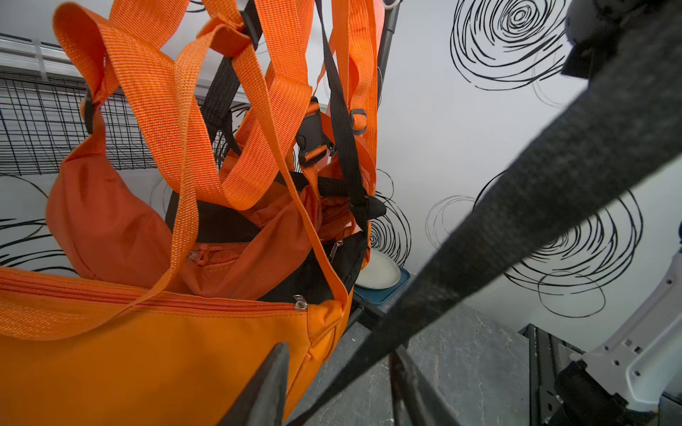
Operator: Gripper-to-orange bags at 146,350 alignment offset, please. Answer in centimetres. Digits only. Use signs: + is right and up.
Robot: -13.5, -6.6
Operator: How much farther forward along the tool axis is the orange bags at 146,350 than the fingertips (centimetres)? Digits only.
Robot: 4.7
